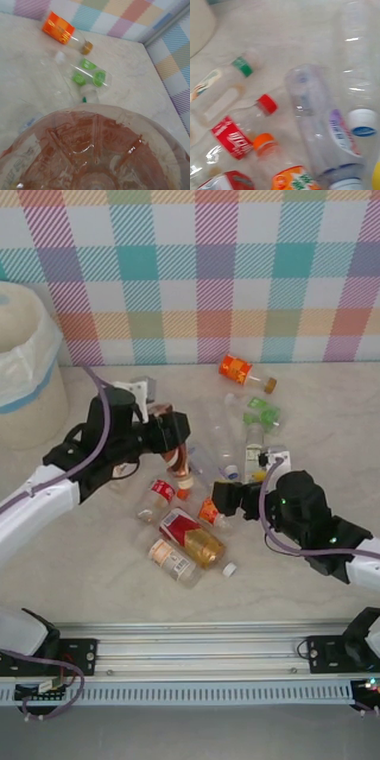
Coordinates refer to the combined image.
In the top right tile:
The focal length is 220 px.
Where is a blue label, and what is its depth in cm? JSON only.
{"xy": [331, 130], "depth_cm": 23.3}
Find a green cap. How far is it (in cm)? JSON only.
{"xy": [243, 67], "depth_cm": 38.4}
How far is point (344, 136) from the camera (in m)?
0.229
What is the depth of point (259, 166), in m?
0.259
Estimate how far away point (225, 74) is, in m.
0.373
